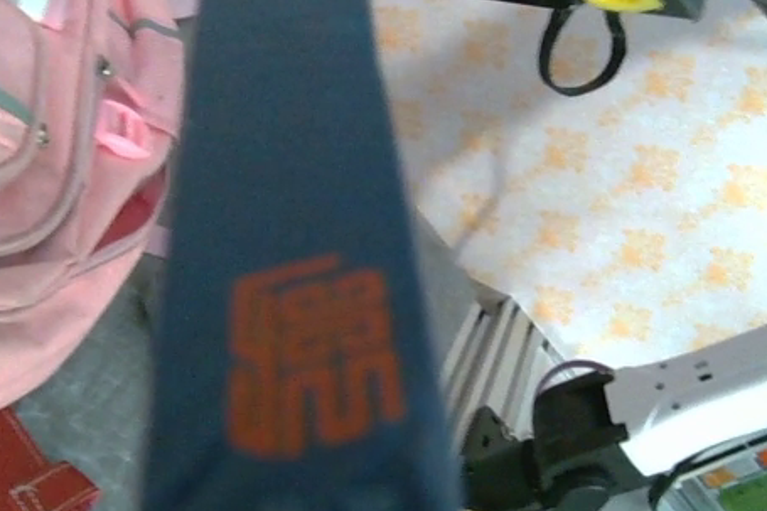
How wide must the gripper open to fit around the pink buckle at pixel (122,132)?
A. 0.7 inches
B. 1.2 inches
B

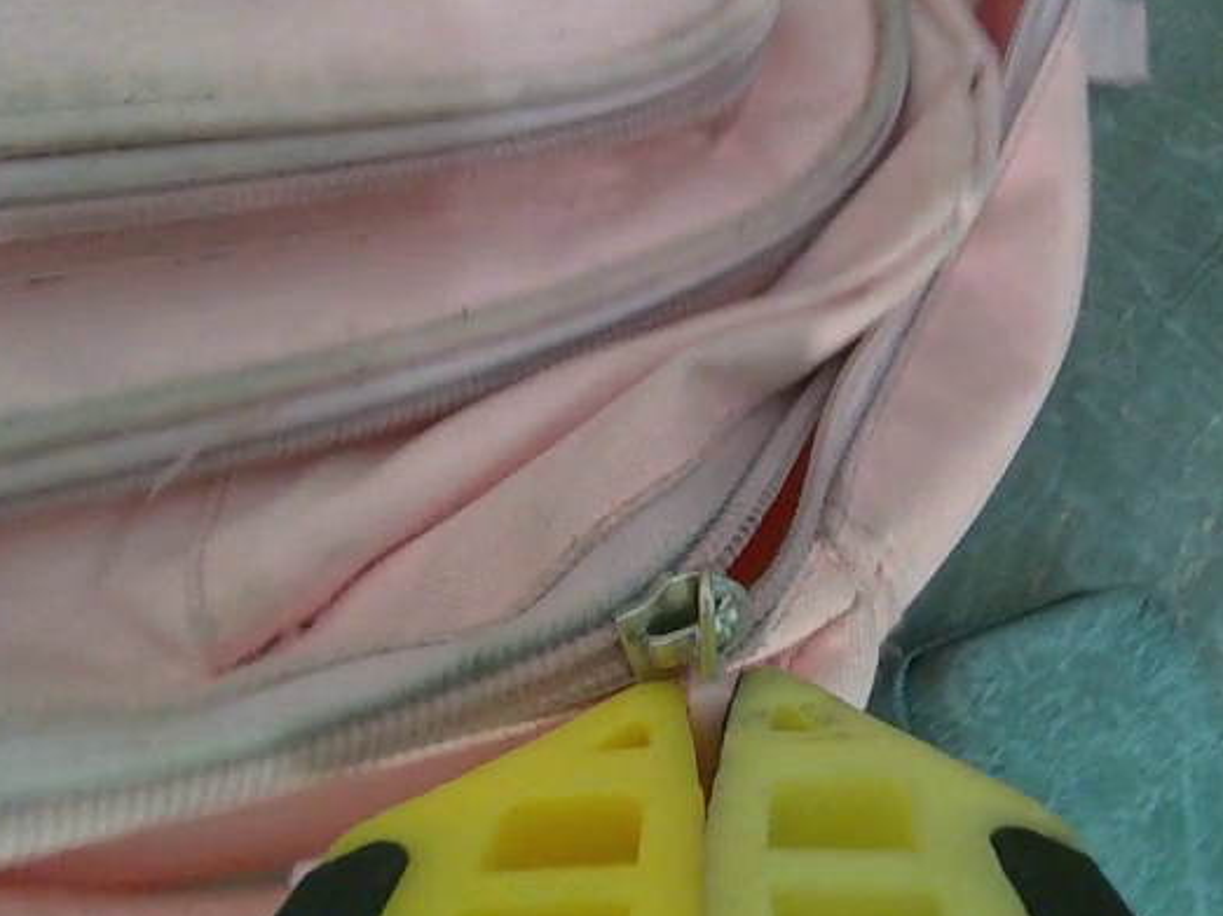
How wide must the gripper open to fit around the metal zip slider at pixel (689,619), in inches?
0.5 inches

